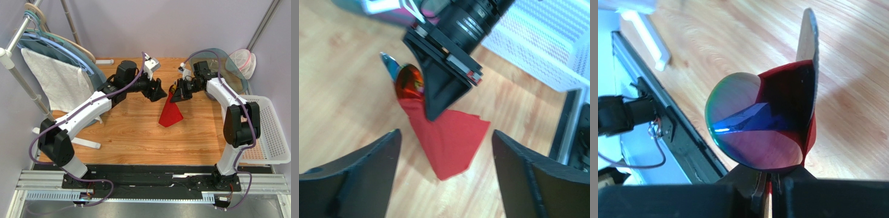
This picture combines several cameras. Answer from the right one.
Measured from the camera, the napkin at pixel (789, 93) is 95mm away.
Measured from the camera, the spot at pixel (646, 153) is 826mm away.
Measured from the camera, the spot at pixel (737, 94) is 94mm away.
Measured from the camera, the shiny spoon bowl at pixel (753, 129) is 89mm away.
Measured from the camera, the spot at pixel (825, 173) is 277mm away.
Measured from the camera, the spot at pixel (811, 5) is 242mm away.
